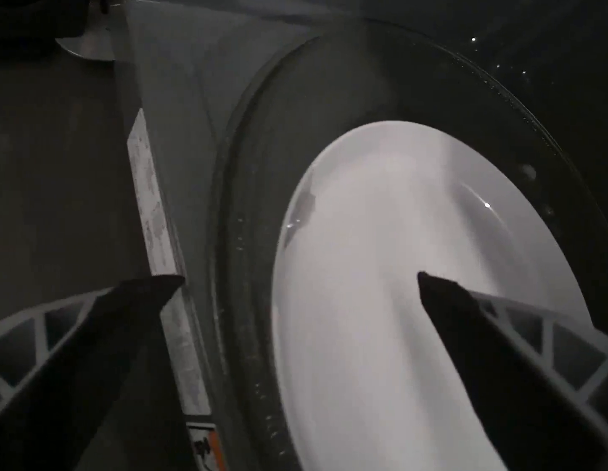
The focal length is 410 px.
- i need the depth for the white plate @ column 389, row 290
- Approx. 18.0cm.
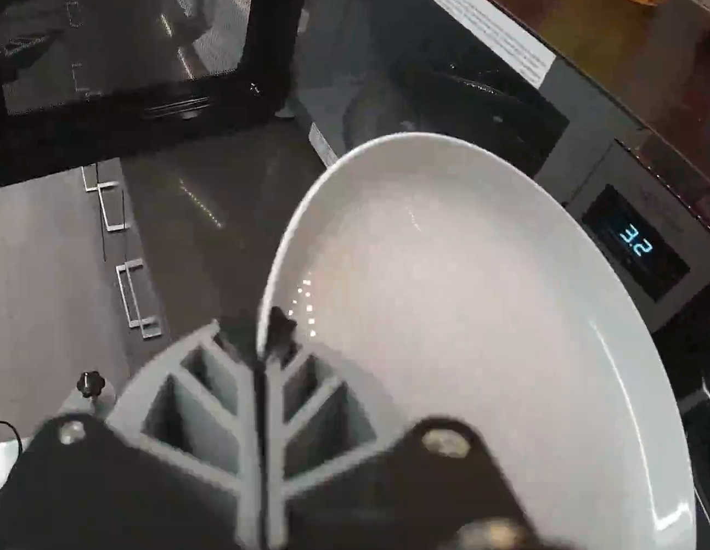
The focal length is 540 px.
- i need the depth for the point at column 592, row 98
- Approx. 33.4cm.
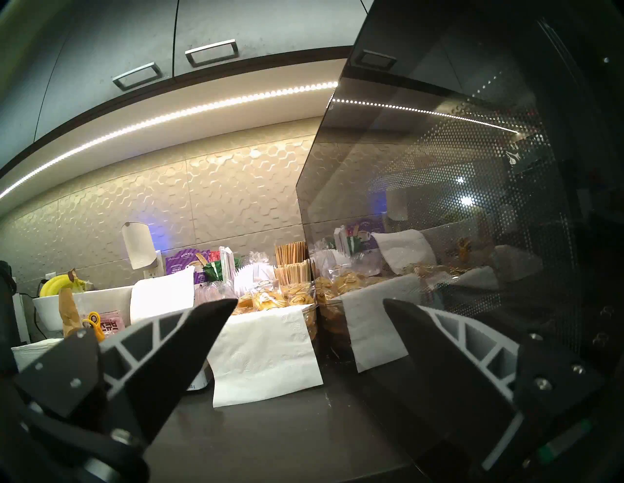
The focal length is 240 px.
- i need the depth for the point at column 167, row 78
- Approx. 44.0cm.
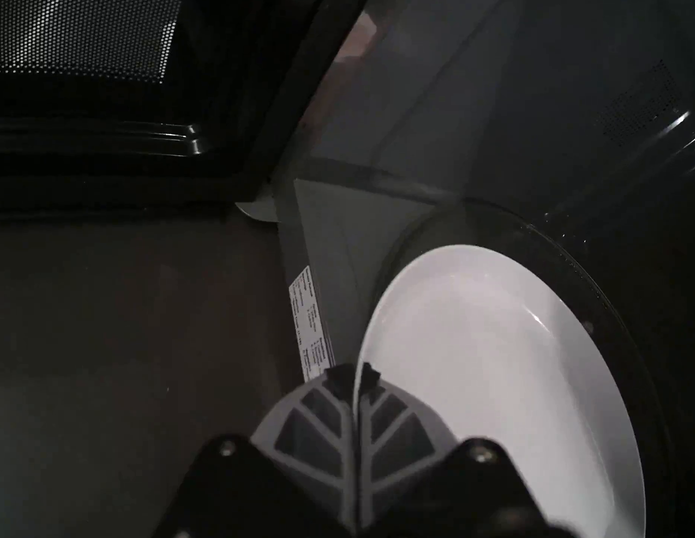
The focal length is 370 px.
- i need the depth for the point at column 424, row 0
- Approx. 13.9cm.
